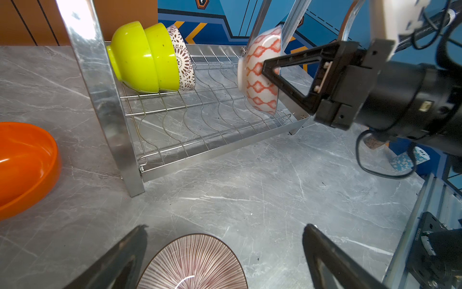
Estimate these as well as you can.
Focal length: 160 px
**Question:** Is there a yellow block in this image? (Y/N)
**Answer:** N

**Question:** Give a pixel on a pinkish striped bowl, and its distance along the optical axis in centimetres.
**Answer:** (195,262), 20.0 centimetres

**Question:** The red-white bowl near (260,72): nearer than 9 centimetres to the end effector's fingertips? (Y/N)
**Answer:** N

